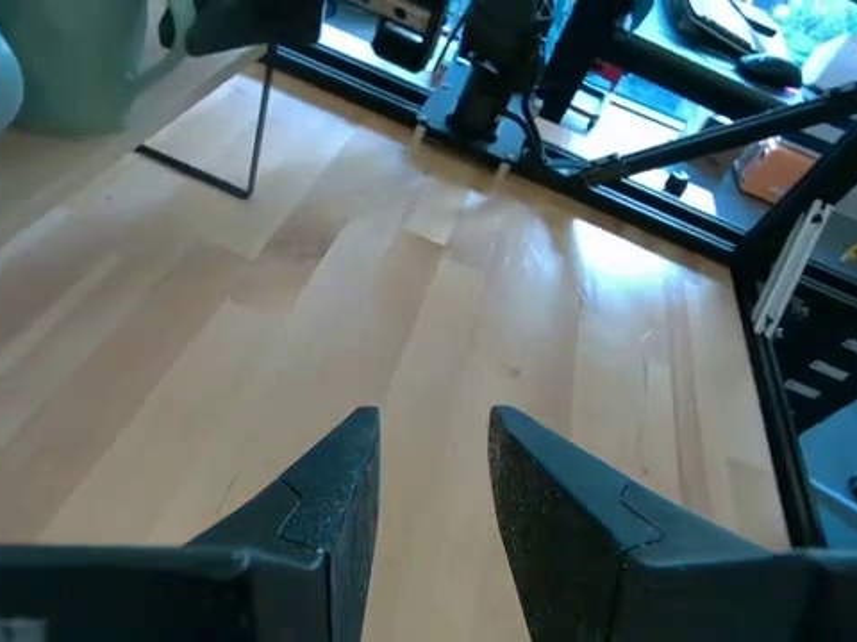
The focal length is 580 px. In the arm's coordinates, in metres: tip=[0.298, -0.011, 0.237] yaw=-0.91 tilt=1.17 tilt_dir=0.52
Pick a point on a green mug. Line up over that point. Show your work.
Green mug: pixel (74, 38)
Where the gripper would land: below the image
Offset right in the image ~ -0.138 m
Offset up in the image ~ 0.199 m
Image right, in the arm's axes = (cos(yaw), sin(yaw)) = (cos(-0.91), sin(-0.91)) = (0.614, -0.790)
Image up, in the arm's axes = (-sin(yaw), cos(yaw)) = (0.790, 0.614)
Move = offset right * image right + offset up * image up = -0.138 * (0.614, -0.790) + 0.199 * (0.790, 0.614) = (0.072, 0.231) m
Goal = tip + move = (0.298, -0.011) + (0.072, 0.231) = (0.370, 0.220) m
Length of the move = sqrt(0.072**2 + 0.231**2) = 0.242 m
Lined up to begin with (within 0.02 m)? 0.242 >= 0.02, so no
